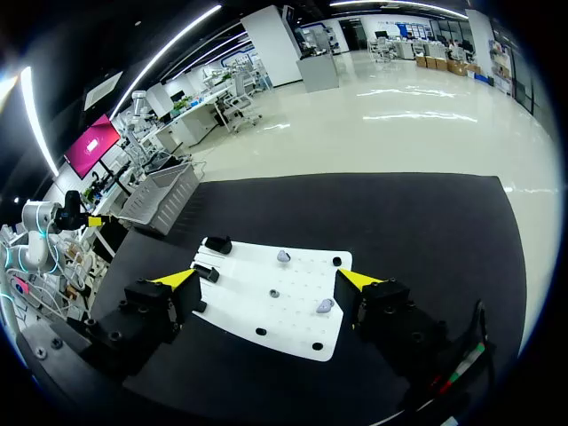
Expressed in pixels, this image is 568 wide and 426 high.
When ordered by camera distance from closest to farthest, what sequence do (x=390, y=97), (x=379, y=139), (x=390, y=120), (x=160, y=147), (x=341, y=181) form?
(x=341, y=181) → (x=379, y=139) → (x=390, y=120) → (x=390, y=97) → (x=160, y=147)

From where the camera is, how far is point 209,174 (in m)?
2.41

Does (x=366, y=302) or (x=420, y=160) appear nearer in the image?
(x=366, y=302)

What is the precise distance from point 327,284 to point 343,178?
21.8 centimetres

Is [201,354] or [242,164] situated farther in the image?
[242,164]

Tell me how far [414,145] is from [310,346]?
6.109 ft

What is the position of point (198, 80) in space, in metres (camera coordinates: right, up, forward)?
(-2.631, 4.453, 5.091)

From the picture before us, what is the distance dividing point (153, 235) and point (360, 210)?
571 millimetres

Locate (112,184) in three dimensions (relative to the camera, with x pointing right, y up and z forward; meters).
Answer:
(-1.489, 0.214, 1.249)

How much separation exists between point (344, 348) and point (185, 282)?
20.8 cm

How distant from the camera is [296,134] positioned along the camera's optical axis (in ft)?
7.31

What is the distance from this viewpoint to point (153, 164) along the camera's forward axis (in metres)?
2.23

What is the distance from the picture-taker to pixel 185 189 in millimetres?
530

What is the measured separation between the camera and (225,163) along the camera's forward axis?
241.2 cm

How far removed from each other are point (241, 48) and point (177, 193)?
669.9cm

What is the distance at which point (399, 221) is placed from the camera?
0.829 ft

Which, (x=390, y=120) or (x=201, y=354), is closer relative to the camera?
(x=201, y=354)

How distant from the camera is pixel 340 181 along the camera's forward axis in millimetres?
359

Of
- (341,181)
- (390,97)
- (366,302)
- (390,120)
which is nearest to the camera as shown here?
(366,302)

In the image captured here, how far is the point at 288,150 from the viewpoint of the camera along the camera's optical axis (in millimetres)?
2037

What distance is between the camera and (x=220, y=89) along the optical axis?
3714 mm

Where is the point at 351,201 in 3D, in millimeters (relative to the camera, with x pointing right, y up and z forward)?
(141, 11, 318)

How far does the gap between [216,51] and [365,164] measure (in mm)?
6541
